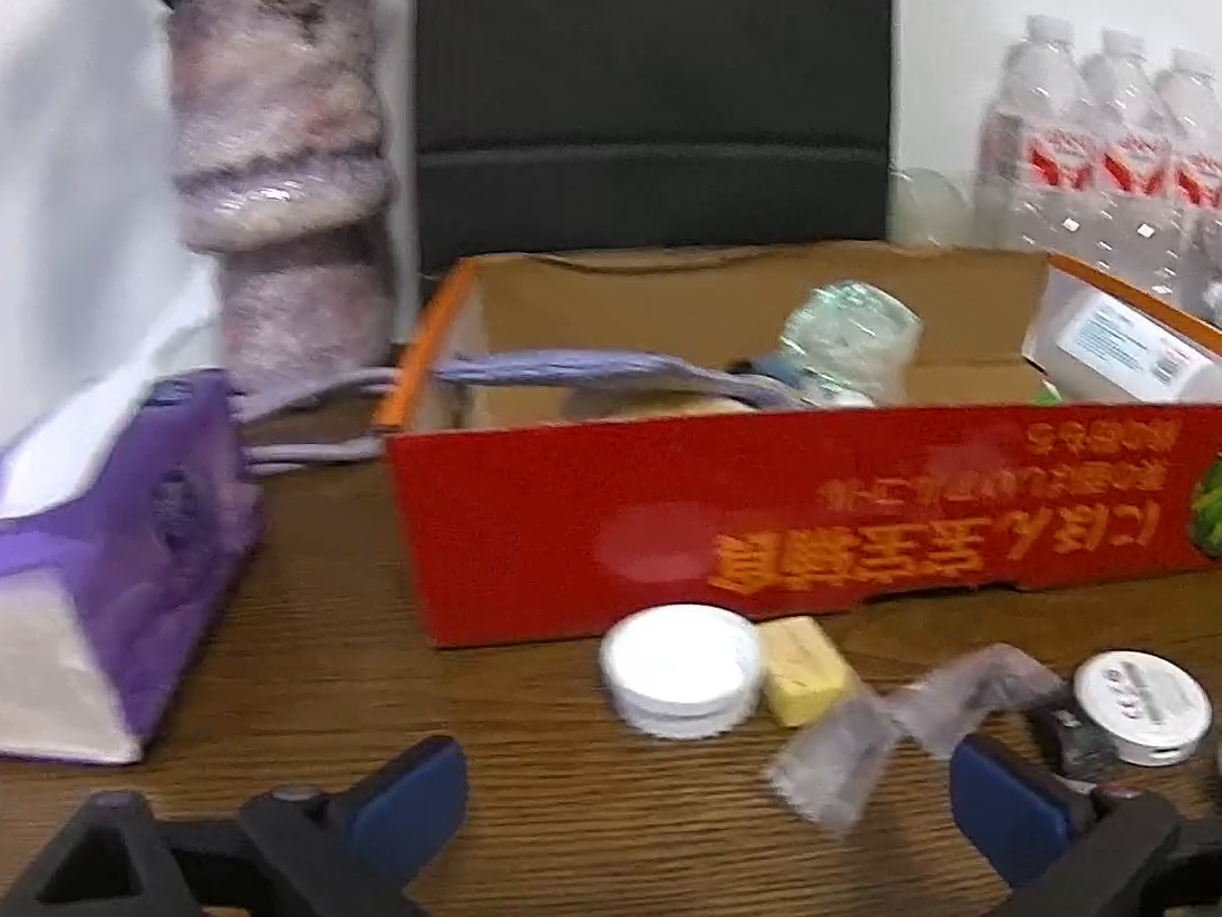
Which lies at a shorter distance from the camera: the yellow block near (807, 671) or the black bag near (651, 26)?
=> the yellow block
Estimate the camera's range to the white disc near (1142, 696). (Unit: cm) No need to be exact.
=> approximately 21cm
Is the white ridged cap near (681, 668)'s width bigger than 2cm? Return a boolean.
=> true
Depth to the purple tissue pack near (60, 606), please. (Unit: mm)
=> approximately 160mm
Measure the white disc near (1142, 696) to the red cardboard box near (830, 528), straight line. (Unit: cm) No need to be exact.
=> approximately 10cm
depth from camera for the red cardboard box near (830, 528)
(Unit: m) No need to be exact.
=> approximately 0.24m
